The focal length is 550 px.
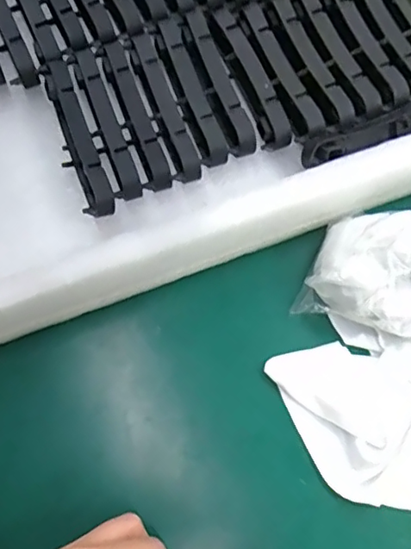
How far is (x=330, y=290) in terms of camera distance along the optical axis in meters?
0.382

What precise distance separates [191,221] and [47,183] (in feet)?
0.384

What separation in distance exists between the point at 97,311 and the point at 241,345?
0.104m

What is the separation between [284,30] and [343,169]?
131 mm

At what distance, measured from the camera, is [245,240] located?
1.262 ft

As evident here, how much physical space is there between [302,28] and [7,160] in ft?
0.793

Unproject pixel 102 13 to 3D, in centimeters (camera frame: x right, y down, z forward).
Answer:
(-7.9, -19.4, 43.1)

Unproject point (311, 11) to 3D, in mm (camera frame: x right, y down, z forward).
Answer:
(78, -195, 443)

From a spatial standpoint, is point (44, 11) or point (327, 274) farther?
point (44, 11)

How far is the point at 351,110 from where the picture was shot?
410 mm

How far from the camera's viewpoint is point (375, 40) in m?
0.434

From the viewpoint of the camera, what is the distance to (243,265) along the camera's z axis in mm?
410

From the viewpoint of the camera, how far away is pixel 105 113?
15.68 inches

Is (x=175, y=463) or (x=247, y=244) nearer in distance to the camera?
(x=175, y=463)

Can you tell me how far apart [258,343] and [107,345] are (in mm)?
106

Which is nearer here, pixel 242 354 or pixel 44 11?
pixel 242 354

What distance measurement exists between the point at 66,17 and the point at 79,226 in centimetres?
16.3

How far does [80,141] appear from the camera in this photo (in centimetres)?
38.5

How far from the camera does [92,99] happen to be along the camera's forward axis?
404mm

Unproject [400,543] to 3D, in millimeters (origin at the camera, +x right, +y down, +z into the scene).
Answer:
(121, 170, 342)

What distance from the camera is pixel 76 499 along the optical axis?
0.339 metres
